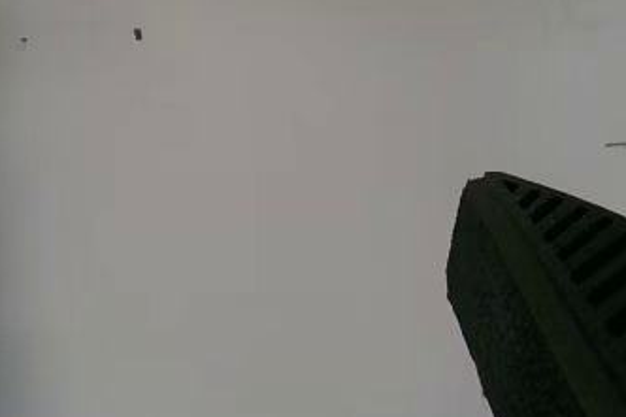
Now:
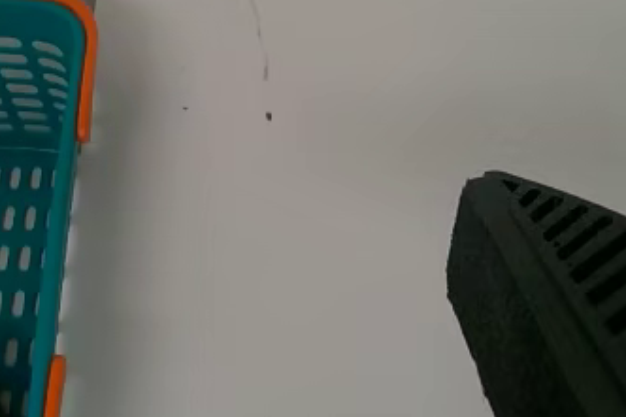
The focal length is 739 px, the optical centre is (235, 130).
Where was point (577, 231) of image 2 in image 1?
on the gripper
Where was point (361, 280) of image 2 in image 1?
[281, 237]
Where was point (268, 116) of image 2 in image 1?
[137, 33]
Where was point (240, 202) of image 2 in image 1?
[114, 159]
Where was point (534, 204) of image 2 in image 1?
on the gripper
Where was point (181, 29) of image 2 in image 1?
out of view
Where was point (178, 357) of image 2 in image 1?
[63, 378]
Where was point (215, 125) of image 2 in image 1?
[66, 56]
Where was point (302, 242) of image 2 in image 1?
[201, 199]
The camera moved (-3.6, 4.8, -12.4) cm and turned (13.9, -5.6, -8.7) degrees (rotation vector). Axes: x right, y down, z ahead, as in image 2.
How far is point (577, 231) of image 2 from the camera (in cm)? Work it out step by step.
Match in image 1: it moves with the camera, so can't triangulate
Depth ≈ 9.5 cm
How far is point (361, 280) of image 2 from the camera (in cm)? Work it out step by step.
Match in image 1: (281, 237)
Lens distortion: small
Without the rotation = (281, 237) rotated by (-13.9, 5.6, 8.7) degrees = (328, 444)
Parallax in y = 444 − 280 = 164 px
Pixels from centre = 444 − 130 = 314 px
Depth = (focal length × move down − pixels from centre × move ahead) / parallax = (739 × 4.8 − 314 × (-12.4)) / 164 = (3547.2 − (-3893.6)) / 164 = 7440.8 / 164 = 45.4 cm
